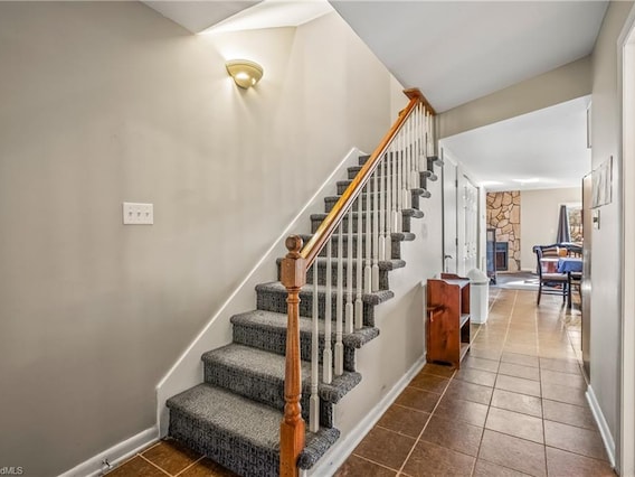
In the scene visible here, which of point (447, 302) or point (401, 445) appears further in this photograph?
point (447, 302)

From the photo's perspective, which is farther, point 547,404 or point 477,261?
point 477,261

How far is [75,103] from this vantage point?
1.61 m

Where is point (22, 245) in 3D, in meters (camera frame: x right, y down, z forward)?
(-1.27, 0.03, 1.47)

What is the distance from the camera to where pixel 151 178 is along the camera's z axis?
75.3 inches

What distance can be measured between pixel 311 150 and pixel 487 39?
1.67 m

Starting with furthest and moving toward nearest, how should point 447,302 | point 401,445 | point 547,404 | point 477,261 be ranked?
point 477,261
point 447,302
point 547,404
point 401,445

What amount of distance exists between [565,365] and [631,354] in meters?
1.67

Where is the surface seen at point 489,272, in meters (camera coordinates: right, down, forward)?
(4.16, 0.83, 7.61)

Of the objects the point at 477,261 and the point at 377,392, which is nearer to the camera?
the point at 377,392

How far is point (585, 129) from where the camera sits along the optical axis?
3.02 m

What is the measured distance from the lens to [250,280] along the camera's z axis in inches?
98.9

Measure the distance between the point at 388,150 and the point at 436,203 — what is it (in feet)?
3.51

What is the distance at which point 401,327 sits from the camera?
2.48 meters

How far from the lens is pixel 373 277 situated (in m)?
2.19

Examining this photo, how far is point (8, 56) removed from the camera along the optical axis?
143 centimetres

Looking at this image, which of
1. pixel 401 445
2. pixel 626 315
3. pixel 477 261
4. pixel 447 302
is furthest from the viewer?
pixel 477 261

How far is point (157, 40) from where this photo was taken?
75.8 inches

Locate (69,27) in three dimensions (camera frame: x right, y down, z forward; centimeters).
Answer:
(-117, -100, 159)

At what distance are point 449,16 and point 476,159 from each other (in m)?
2.85

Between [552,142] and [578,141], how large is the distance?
0.25 m

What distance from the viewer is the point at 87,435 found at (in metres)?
1.65

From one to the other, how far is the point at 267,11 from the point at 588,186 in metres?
2.71
